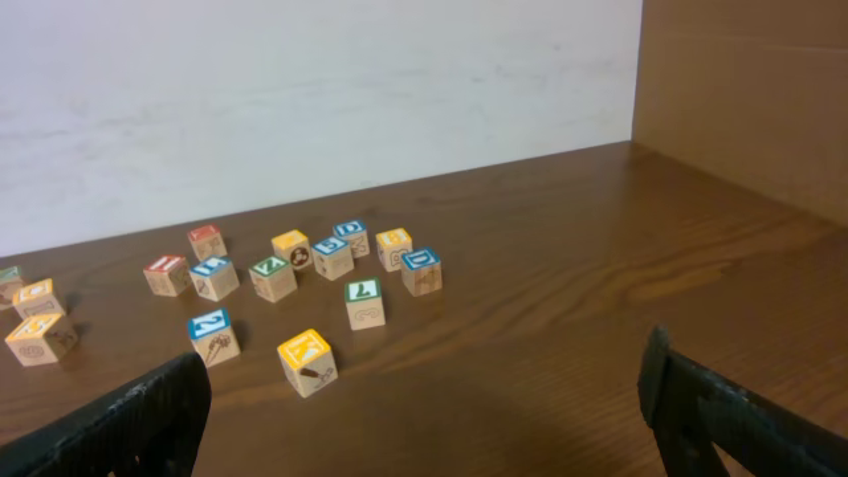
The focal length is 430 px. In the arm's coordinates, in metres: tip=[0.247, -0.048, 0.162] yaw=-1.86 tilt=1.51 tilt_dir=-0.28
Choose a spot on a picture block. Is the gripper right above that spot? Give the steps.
Picture block: pixel (43, 338)
Where the gripper would land: below the image
Offset right in the image ≈ -0.328 m
Offset up in the image ≈ 0.199 m
Image right, in the arm's axes = (cos(yaw), sin(yaw)) = (cos(-1.86), sin(-1.86)) = (-0.285, -0.958)
Image up, in the arm's axes = (-sin(yaw), cos(yaw)) = (0.958, -0.285)
Move = offset right × image right + offset up × image up = -0.328 × (-0.285, -0.958) + 0.199 × (0.958, -0.285) = (0.284, 0.258) m
Goal = tip + move = (0.247, -0.048) + (0.284, 0.258) = (0.531, 0.210) m
Distance to move = √(0.284² + 0.258²) = 0.384 m
Lined up (within 0.02 m)? 0.384 ≥ 0.02, so no
